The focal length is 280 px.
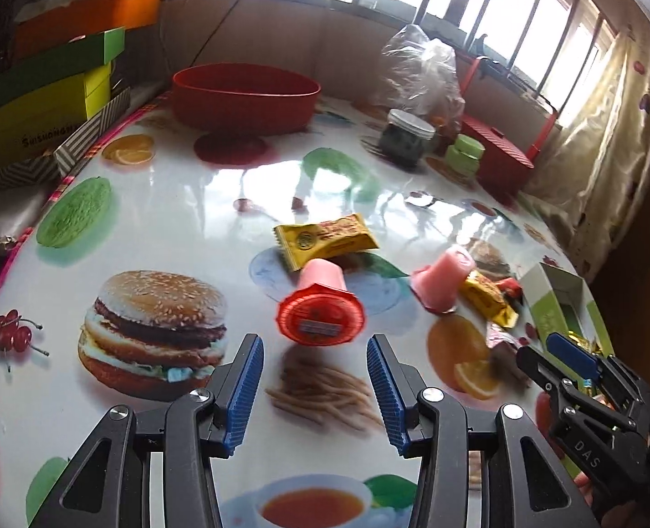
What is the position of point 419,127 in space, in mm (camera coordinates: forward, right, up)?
(333, 130, 185)

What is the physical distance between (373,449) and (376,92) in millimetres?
550

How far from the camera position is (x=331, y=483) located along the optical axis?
11.2 centimetres

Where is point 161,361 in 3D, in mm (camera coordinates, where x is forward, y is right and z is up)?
(128, -90, -53)

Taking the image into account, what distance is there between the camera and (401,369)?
0.09 metres

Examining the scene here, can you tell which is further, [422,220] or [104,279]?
[422,220]

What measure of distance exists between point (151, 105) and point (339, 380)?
45.3 centimetres

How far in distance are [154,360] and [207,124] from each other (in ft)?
0.91

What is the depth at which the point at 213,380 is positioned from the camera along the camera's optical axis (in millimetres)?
83

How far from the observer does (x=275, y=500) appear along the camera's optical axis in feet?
0.33

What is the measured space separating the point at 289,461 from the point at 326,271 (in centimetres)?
10.4

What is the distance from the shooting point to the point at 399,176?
334 millimetres

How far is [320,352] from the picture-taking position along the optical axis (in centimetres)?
16.1

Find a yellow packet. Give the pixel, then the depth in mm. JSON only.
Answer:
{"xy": [326, 238], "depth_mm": 196}

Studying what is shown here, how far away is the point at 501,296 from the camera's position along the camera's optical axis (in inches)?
8.32

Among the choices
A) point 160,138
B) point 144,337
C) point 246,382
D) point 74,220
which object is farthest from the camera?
point 160,138

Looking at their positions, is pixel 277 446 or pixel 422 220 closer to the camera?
pixel 277 446

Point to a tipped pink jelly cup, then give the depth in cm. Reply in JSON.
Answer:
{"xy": [320, 307], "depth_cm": 14.1}

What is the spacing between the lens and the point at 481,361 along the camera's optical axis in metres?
0.19
